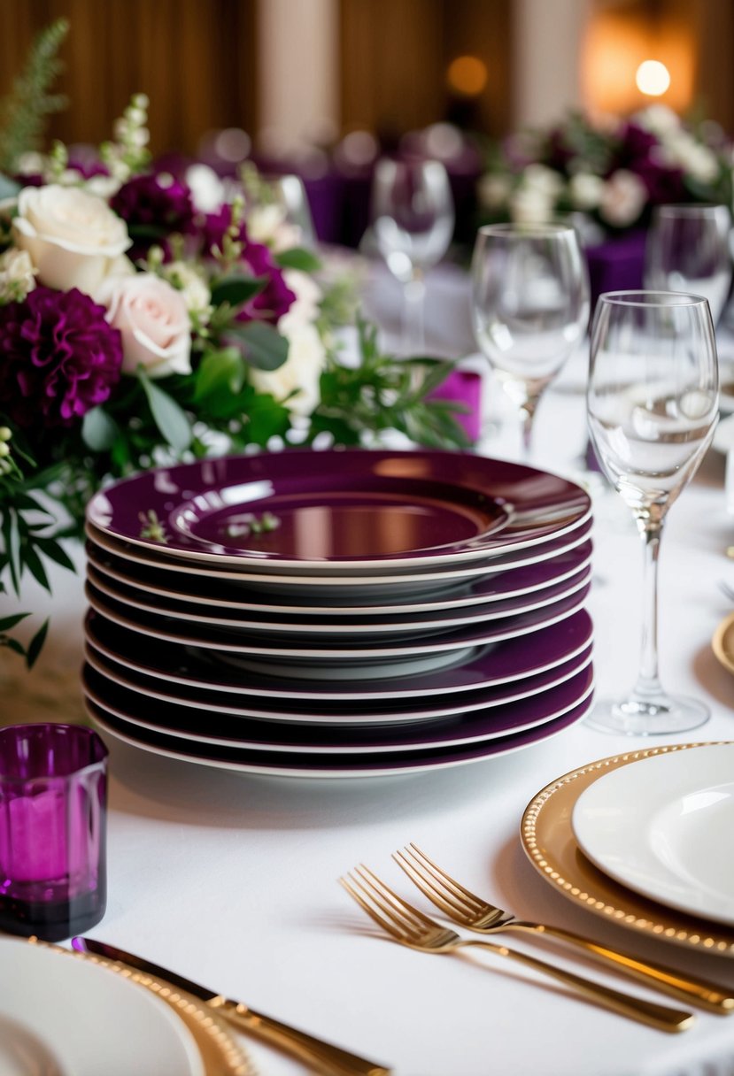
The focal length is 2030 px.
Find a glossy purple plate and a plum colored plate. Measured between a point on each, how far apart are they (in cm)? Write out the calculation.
Glossy purple plate: at (331, 737), depth ≈ 103.4 cm
Plum colored plate: at (331, 760), depth ≈ 103.4 cm
Difference across the image ≈ 1.2 cm
Depth difference = 103.4 − 103.4 = 0.0 cm
Straight-line distance = √(difference across the image² + depth difference²) = √(1.2² + 0.0²) = 1.2 cm
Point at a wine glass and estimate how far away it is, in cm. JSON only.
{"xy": [652, 452], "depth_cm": 108.8}
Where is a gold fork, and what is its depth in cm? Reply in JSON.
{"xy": [449, 940], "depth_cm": 92.5}
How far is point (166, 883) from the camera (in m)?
0.991
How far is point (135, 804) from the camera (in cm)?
106.6
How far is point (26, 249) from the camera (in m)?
1.285
